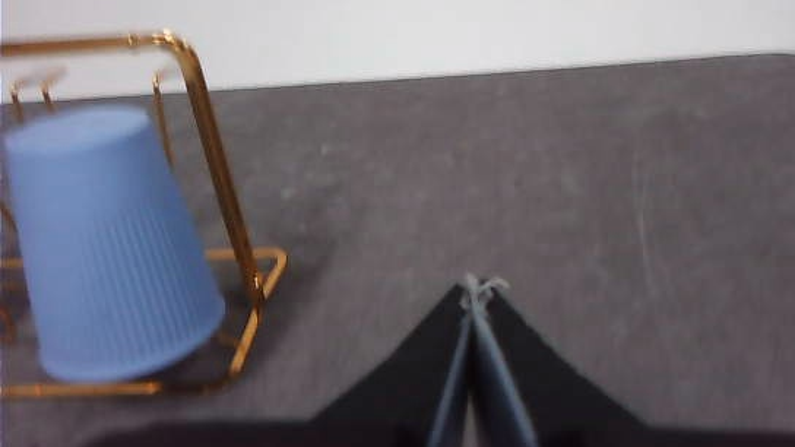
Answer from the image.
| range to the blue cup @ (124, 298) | 0.287 metres |
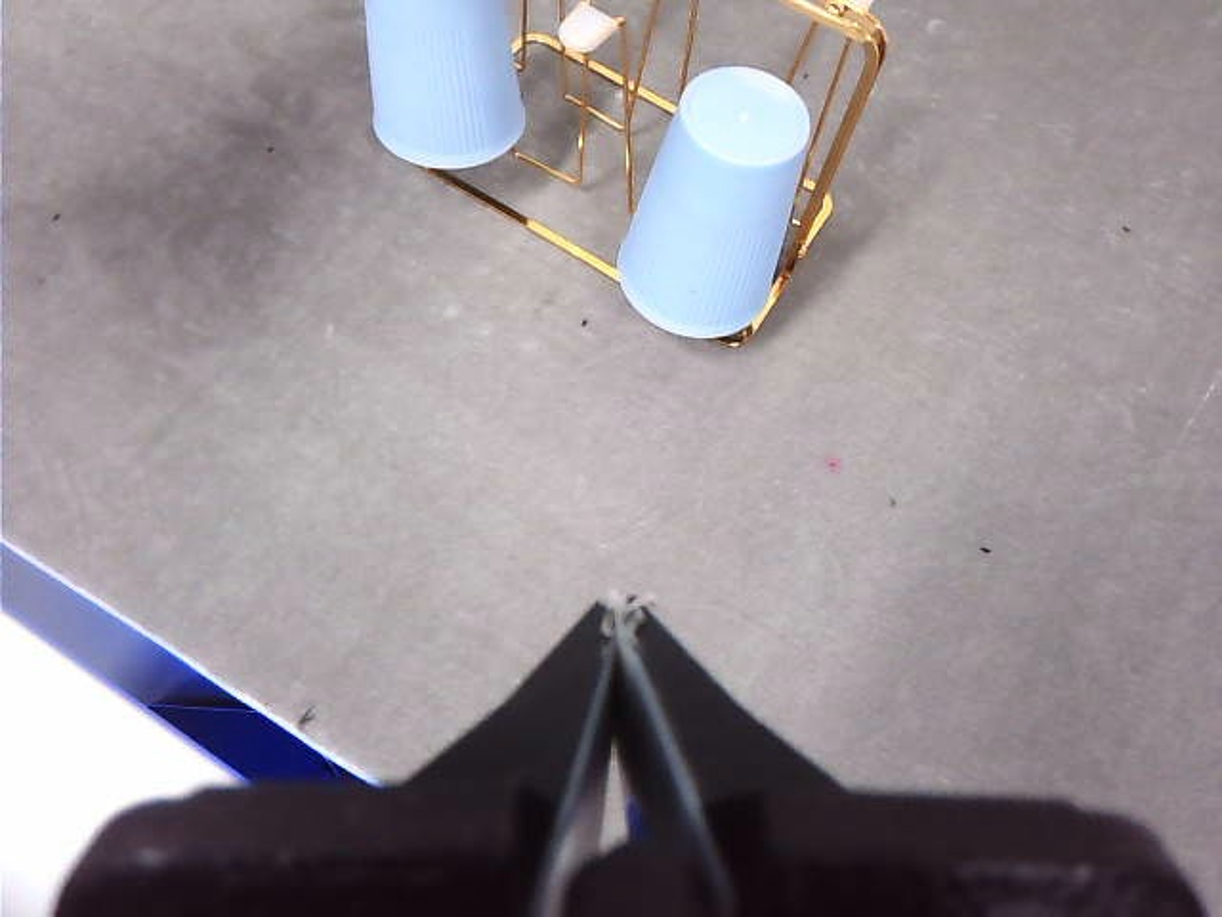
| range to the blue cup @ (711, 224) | 0.376 metres |
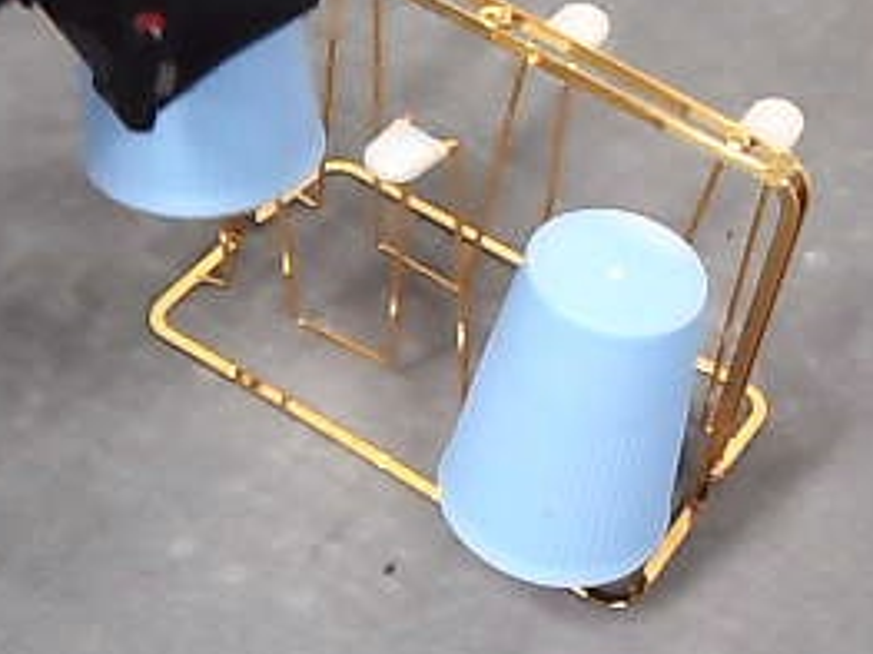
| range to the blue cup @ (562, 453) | 0.453 metres |
